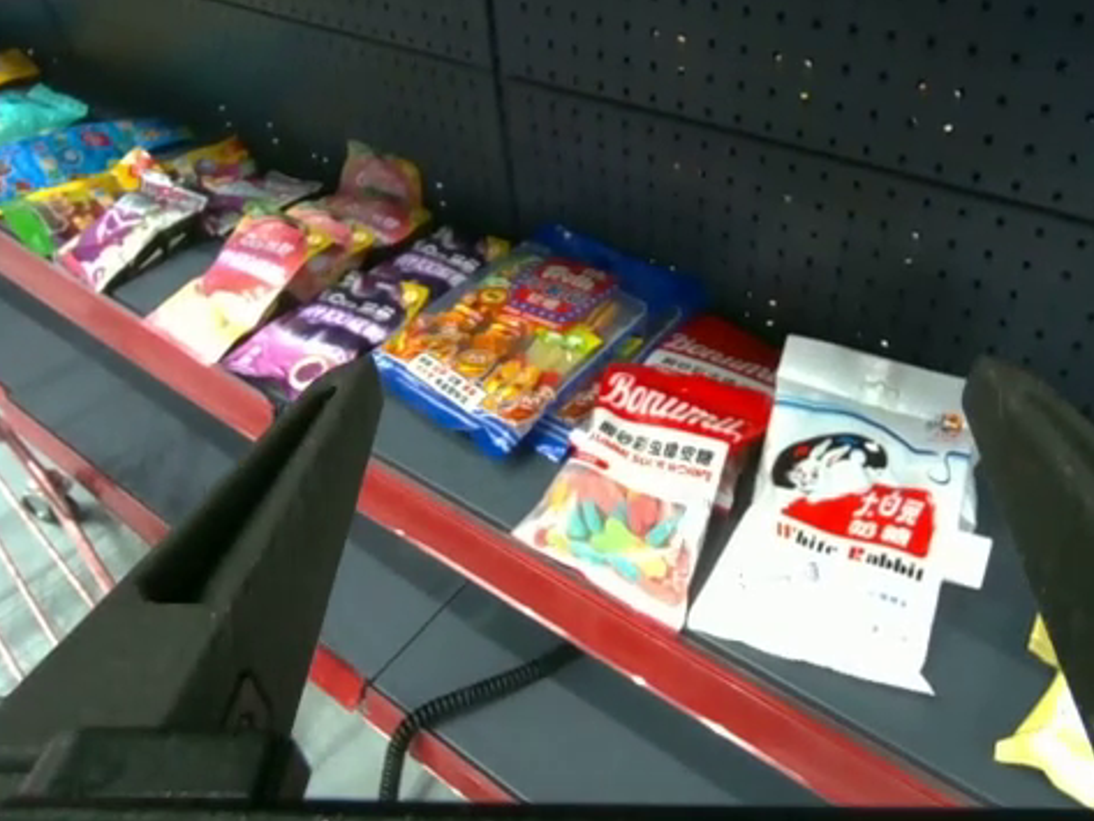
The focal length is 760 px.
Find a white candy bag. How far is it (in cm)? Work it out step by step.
Pixel: (847, 546)
Edges: (759, 483), (987, 553)
Apparent size = √((987 - 759)² + (553 - 483)²) = 239 px
Actual size ≈ 14.0 cm
Depth = focal length × actual size / apparent size = 760 × 14.0 / 239 = 44.5 cm
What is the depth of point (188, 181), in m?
0.866
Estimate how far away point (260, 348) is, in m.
0.635
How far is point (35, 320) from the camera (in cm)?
132.9
